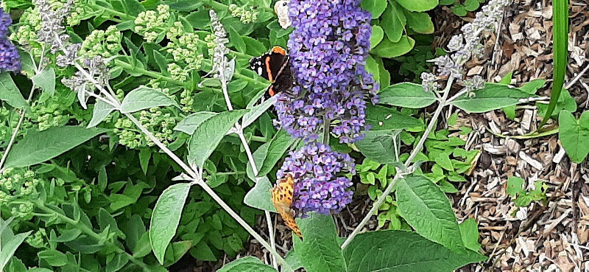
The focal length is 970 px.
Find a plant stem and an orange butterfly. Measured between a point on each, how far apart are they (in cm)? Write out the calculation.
Plant stem: pixel (249, 157), depth: about 77.1 cm
Orange butterfly: pixel (286, 202), depth: about 67.5 cm
Offset in the image plane: about 4.1 cm
Depth offset = 77.1 - 67.5 = 9.6 cm
Total distance = sqrt(offset in the image plane^2 + depth offset^2) = sqrt(4.1^2 + 9.6^2) = 10.4 cm
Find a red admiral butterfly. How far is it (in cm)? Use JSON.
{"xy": [274, 70], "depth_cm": 67.5}
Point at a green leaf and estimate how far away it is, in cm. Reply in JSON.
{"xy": [48, 144], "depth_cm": 88.6}
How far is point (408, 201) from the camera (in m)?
0.714
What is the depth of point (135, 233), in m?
1.064
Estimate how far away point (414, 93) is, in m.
0.726
